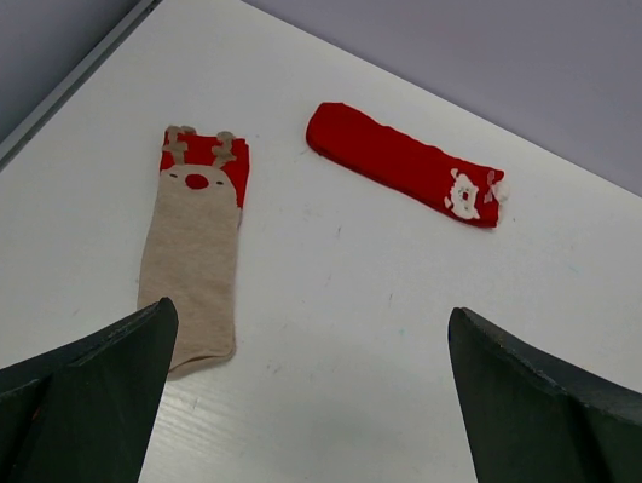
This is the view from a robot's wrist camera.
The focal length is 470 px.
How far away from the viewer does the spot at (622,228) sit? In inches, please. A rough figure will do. 24 inches.
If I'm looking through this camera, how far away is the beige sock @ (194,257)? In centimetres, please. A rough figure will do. 42 centimetres.
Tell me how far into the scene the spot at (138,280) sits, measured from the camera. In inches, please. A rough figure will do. 16 inches.
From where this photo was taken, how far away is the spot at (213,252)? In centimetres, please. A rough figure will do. 42 centimetres.
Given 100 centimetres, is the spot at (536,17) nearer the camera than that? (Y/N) Y.
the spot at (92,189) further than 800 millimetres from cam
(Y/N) N.
